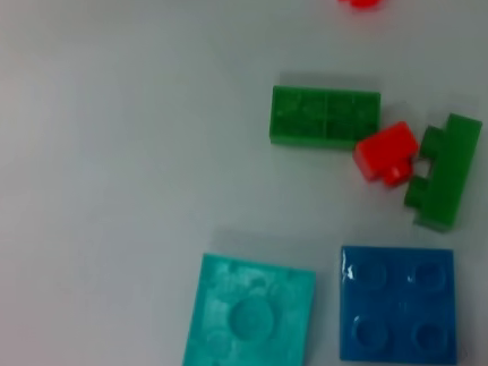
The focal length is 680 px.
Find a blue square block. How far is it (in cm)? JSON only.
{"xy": [396, 320], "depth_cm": 18.5}
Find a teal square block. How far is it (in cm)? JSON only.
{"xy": [249, 320], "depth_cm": 18.5}
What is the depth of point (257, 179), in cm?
20.7
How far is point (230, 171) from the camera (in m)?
0.208
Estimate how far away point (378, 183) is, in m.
0.205
